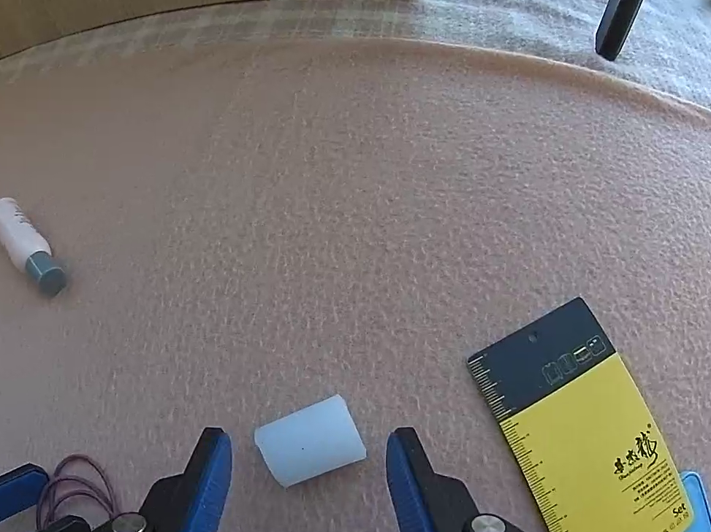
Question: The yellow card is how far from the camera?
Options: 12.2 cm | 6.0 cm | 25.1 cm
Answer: 12.2 cm

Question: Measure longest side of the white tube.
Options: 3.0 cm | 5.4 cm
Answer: 3.0 cm

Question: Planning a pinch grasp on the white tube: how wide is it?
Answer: 2.1 cm

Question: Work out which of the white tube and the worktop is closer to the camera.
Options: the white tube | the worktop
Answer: the white tube

